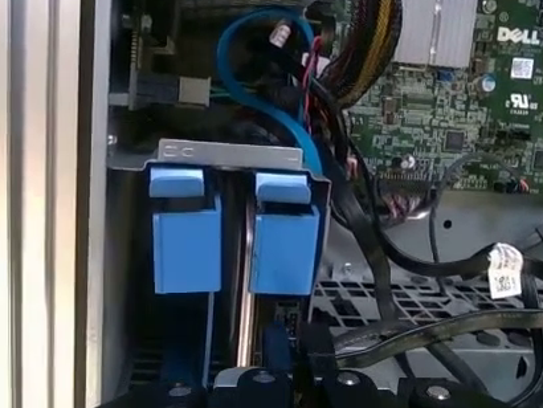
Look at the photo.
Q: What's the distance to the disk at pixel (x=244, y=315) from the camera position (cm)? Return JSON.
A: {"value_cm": 17.8}
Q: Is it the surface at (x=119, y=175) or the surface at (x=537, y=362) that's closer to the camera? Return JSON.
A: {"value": "surface at (x=119, y=175)"}
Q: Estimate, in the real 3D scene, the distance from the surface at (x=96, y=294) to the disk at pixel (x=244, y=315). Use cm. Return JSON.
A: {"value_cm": 5.1}
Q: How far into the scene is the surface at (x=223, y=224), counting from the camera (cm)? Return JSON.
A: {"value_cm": 16.9}
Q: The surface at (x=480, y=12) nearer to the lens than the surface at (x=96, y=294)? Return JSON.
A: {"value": false}
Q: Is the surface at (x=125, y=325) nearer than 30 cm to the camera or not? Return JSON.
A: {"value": true}
